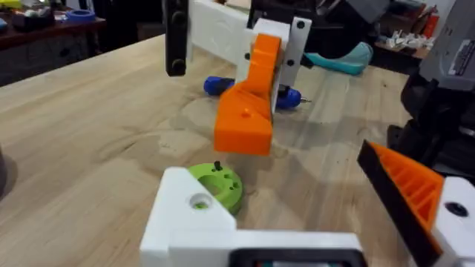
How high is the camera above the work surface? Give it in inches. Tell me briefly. The camera is at 11.0 in.
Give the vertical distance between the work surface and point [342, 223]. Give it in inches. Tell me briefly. Its height is 0.0 in.
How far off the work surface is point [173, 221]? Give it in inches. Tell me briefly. Its height is 8.3 in.
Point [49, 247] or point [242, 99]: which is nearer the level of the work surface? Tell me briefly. It's point [49, 247].
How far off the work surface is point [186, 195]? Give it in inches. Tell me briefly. It's 8.3 in up.
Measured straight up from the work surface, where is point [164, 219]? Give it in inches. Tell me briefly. Its height is 8.3 in.
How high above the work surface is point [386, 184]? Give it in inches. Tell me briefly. Its height is 8.1 in.
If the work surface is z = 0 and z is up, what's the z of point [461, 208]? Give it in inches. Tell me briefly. Its height is 8.6 in.
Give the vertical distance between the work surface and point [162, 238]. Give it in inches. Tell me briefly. It's 8.3 in up.
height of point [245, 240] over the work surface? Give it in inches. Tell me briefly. Its height is 8.6 in.
